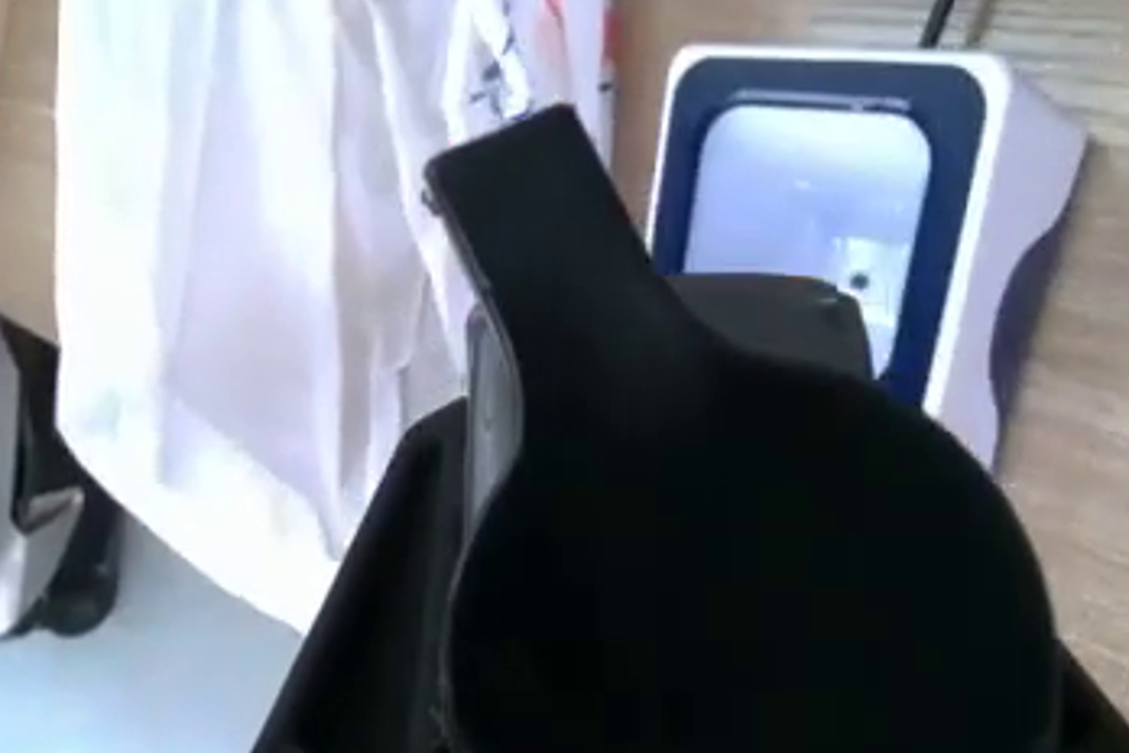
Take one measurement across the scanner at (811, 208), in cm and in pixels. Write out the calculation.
Actual size ≈ 9.6 cm
Edges: (658, 163), (1019, 269)
Size in pixels = sqrt((1019 - 658)^2 + (269 - 163)^2) = 376 px
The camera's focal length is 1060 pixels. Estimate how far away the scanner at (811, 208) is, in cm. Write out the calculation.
Depth = focal length * actual size / size in pixels = 1060 * 9.6 / 376 = 27.1 cm
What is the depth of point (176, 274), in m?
0.417
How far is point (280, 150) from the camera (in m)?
0.426
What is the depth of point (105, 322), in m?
0.411
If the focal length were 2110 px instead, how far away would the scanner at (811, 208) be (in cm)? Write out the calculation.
Depth = focal length * actual size / size in pixels = 2110 * 9.6 / 376 = 53.9 cm
